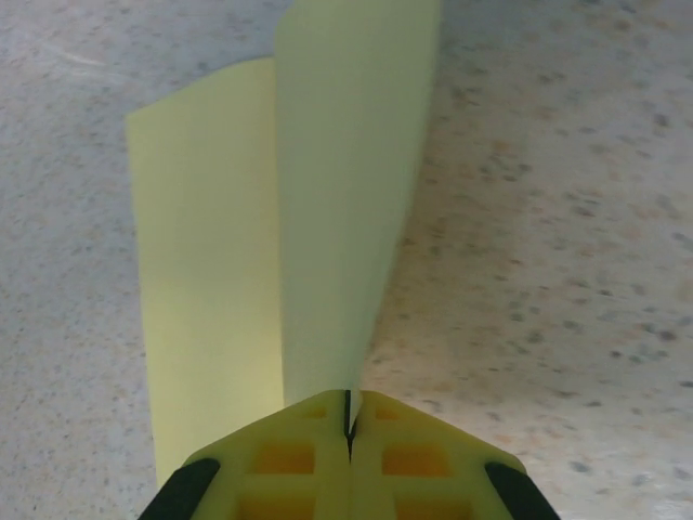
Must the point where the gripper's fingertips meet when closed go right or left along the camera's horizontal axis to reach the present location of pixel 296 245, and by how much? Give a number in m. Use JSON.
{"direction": "left", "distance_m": 0.019}

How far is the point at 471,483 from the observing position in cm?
5.8

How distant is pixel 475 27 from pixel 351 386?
116 millimetres

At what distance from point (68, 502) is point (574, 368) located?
285 mm

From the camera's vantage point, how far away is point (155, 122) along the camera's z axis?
0.186m

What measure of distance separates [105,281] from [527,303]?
0.199 metres

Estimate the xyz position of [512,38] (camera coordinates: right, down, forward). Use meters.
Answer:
(0.044, -0.059, 0.112)

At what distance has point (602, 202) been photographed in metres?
0.104

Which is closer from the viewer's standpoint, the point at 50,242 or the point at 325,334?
the point at 325,334

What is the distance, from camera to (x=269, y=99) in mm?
154

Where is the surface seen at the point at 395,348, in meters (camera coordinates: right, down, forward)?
(0.016, 0.028, 0.134)

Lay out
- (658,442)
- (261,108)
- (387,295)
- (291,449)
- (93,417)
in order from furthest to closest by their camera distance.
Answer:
(93,417) → (261,108) → (387,295) → (658,442) → (291,449)

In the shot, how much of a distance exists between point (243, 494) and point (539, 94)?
0.112 metres

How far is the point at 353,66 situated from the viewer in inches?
5.34

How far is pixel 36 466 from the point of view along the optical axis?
0.864ft

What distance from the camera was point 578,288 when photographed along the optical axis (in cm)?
10.7

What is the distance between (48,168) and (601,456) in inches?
11.24

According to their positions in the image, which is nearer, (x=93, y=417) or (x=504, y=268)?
(x=504, y=268)

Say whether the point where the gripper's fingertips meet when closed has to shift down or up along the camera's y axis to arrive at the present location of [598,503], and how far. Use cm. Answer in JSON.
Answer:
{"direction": "down", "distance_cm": 2.9}

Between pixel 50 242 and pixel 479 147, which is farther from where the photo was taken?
pixel 50 242

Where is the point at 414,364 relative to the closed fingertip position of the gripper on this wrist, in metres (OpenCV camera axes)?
(0.020, -0.001, 0.038)

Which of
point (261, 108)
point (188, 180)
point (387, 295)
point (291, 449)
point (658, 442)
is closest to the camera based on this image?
point (291, 449)

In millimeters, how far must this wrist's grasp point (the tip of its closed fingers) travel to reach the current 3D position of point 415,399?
45

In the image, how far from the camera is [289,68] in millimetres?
148

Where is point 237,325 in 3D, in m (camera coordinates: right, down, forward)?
(-0.043, 0.026, 0.168)

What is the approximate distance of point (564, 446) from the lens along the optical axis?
0.365ft
